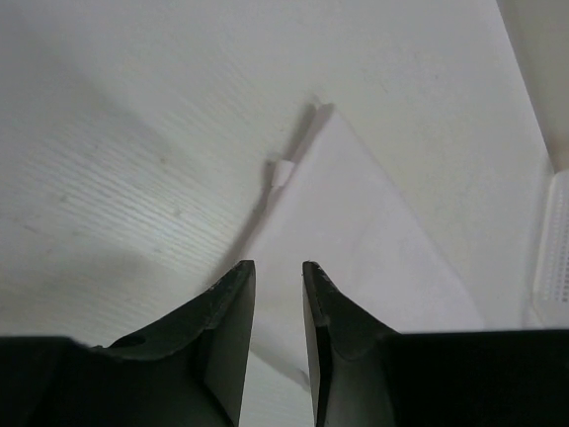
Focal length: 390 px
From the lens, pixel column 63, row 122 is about 16 cm away.
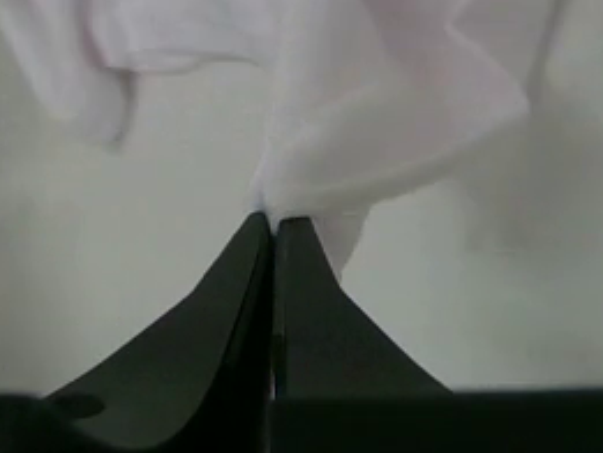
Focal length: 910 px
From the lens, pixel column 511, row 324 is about 24 cm away.
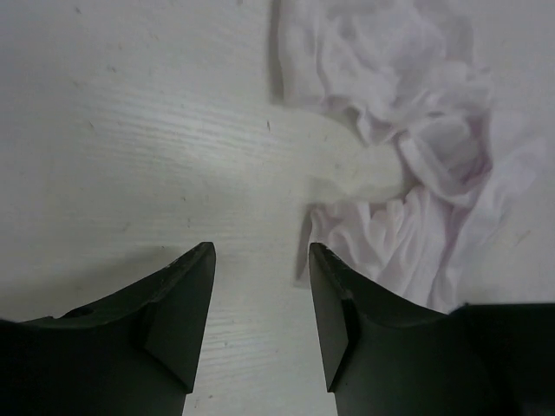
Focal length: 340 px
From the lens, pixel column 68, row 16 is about 13 cm away.
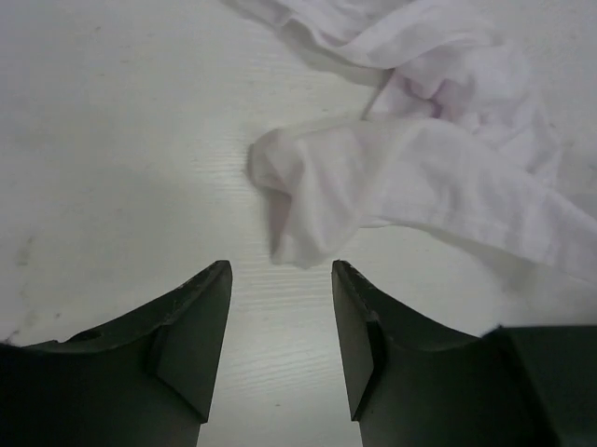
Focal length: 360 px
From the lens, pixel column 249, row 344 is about 25 cm away.
